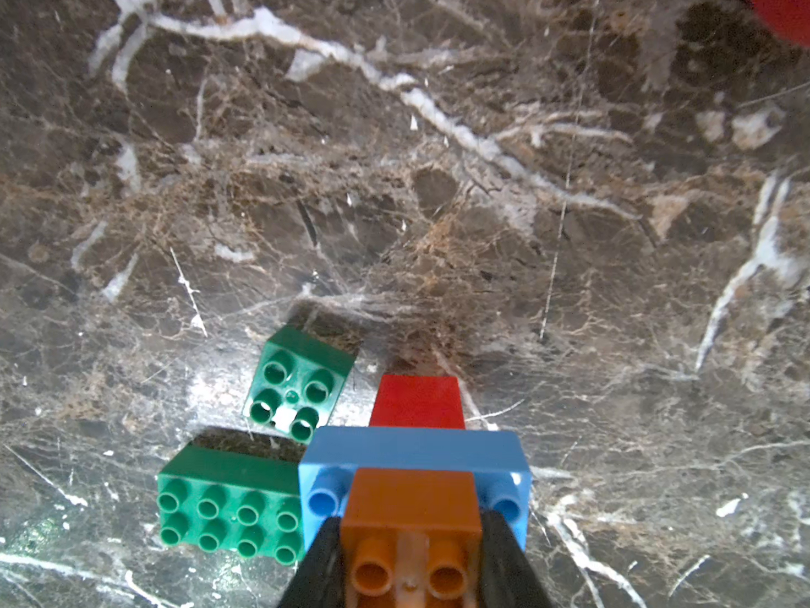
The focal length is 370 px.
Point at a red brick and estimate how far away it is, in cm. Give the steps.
Location: (417, 403)
Edge pixels: (375, 400), (461, 403)
Size in pixels = sqrt((461 - 375)**2 + (403 - 400)**2) = 86 px
Real size ~ 3.2 cm
Depth = focal length * real size / size in pixels = 370 * 3.2 / 86 = 13.8 cm
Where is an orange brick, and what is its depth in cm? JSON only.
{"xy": [414, 497], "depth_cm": 9.1}
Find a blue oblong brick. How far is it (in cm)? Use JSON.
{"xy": [414, 452], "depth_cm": 10.7}
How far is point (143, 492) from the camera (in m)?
0.177
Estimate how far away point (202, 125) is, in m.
0.134
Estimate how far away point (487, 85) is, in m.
0.127
